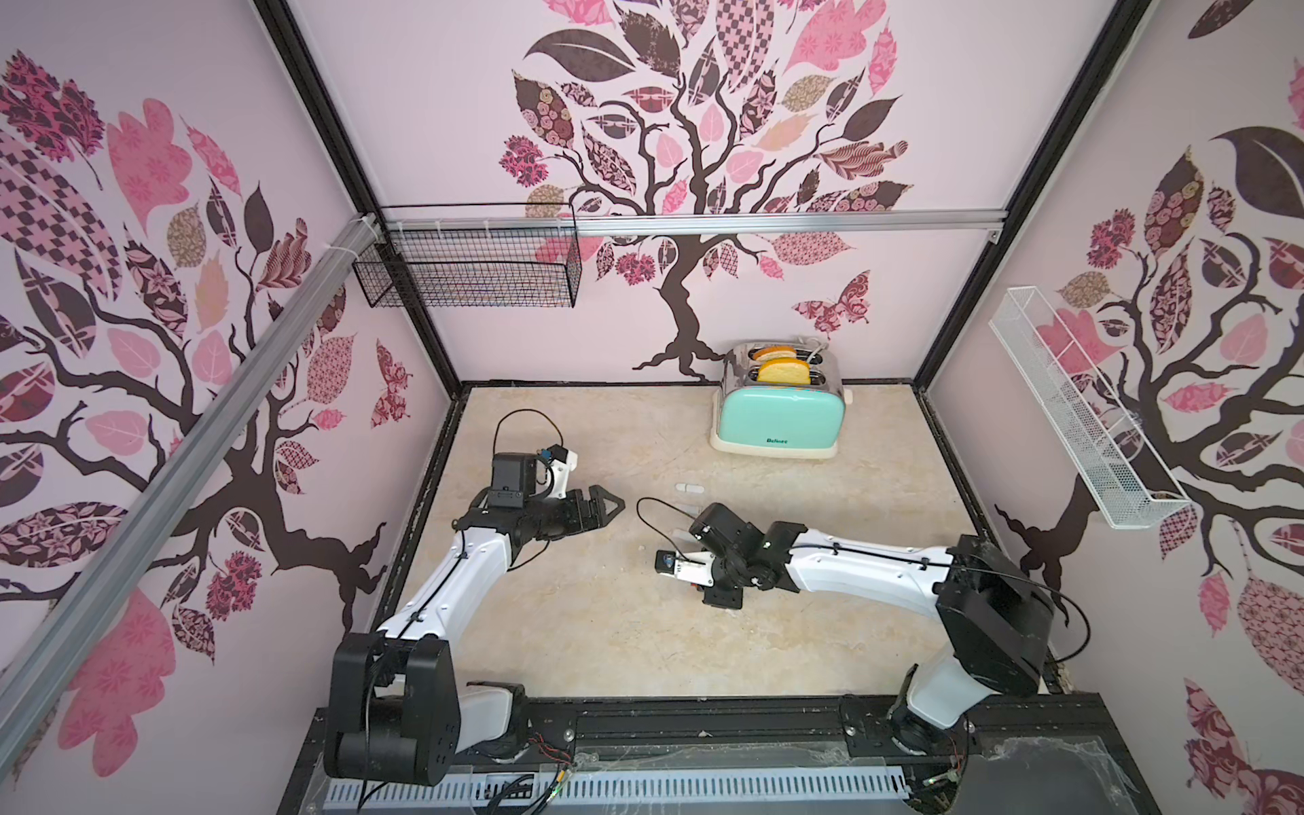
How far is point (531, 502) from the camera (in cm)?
73.2
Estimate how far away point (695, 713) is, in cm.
78.1
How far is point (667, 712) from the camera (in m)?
0.785
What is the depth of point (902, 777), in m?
0.720
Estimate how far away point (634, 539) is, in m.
0.992
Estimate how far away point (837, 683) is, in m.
0.806
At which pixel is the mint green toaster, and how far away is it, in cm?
(773, 402), 98.3 cm
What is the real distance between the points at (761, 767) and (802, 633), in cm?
21.4
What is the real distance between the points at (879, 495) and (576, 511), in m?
0.643
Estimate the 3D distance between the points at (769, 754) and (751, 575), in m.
0.326
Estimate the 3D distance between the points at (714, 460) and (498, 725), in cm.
64.1
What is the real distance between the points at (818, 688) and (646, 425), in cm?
63.1
